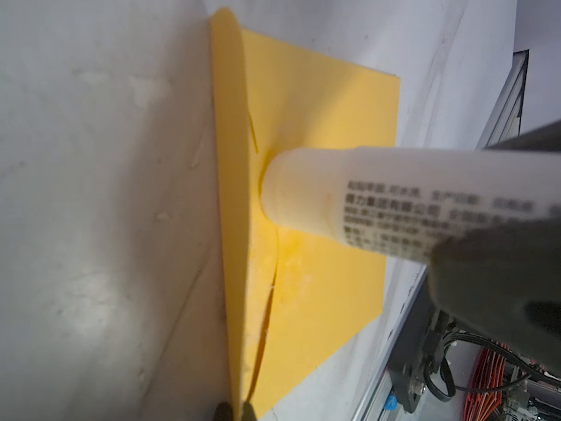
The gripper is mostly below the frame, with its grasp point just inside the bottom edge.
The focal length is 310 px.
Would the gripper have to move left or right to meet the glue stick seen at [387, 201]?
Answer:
right
